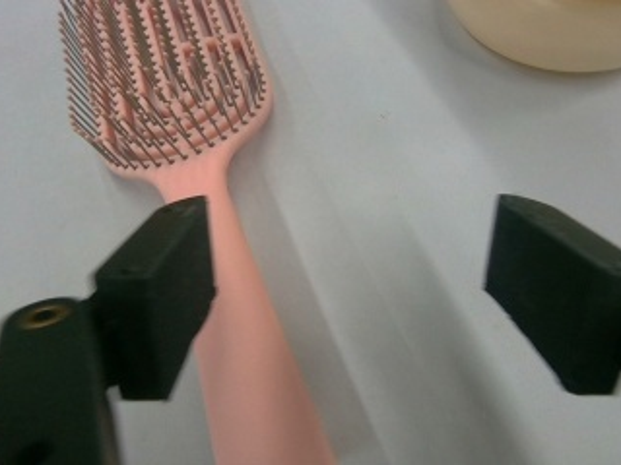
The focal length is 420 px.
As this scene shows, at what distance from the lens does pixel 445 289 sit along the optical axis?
0.136 meters

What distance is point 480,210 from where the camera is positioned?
14.4cm

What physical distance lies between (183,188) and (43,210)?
0.069 meters

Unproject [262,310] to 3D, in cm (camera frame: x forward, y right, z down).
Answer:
(11.2, -1.2, 2.1)

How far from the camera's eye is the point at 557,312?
0.247ft

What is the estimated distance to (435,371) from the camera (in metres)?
0.128

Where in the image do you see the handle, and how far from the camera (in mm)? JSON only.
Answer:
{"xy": [245, 328], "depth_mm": 107}

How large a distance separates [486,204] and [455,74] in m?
0.056

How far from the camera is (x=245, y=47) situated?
170mm

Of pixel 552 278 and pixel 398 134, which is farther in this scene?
pixel 398 134

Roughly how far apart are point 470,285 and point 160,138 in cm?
12.1

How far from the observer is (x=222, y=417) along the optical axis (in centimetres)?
10.2

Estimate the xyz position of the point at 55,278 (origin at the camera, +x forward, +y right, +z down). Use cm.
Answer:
(15.7, -9.4, 1.7)

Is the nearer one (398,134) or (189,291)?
(189,291)

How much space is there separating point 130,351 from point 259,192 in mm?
94

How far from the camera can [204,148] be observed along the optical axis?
0.153 metres

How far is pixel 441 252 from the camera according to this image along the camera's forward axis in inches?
5.53

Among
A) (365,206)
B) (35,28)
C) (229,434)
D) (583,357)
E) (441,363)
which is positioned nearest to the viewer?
(583,357)
